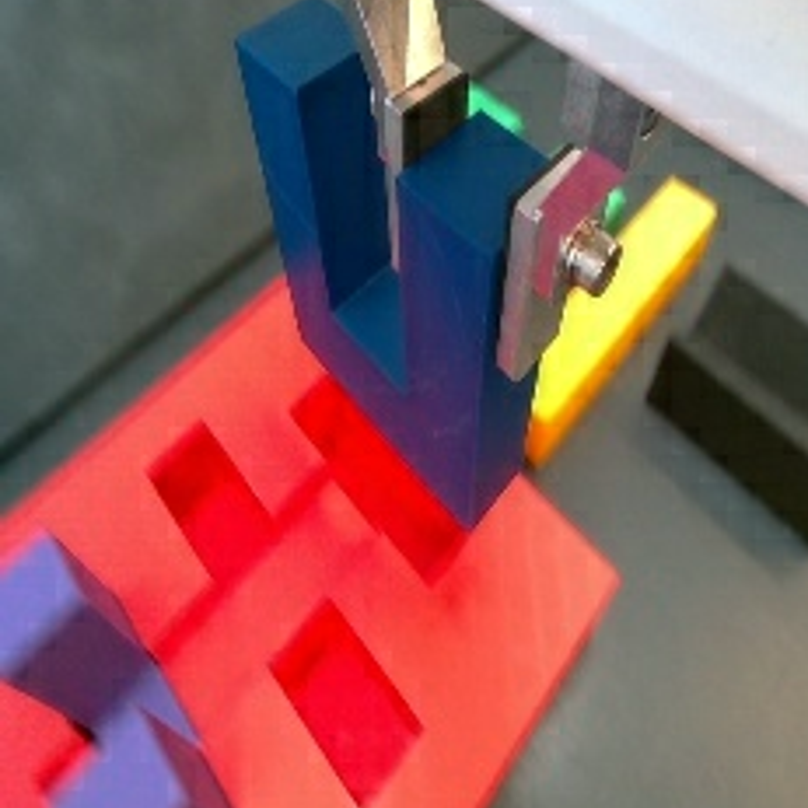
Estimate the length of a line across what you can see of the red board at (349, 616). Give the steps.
Real size ≈ 22.6 cm
Opposite edges: (154, 393), (495, 783)
Apparent size = √((495 - 154)² + (783 - 393)²) = 518 px
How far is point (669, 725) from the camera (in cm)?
27.3
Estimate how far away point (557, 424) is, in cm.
32.9
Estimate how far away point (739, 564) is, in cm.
31.0
